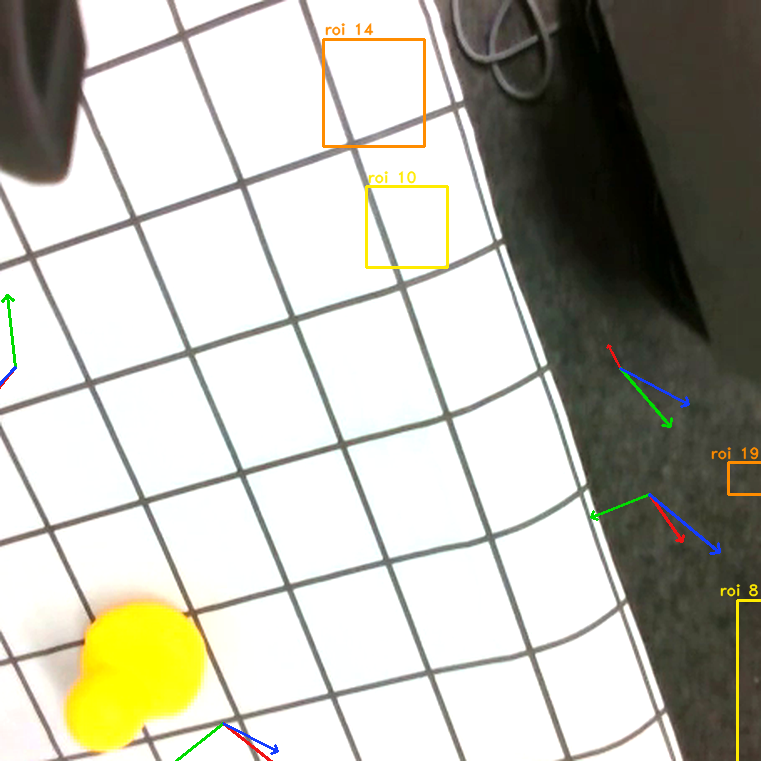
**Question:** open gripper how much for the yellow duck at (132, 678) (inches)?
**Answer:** Approximately 1.7 in

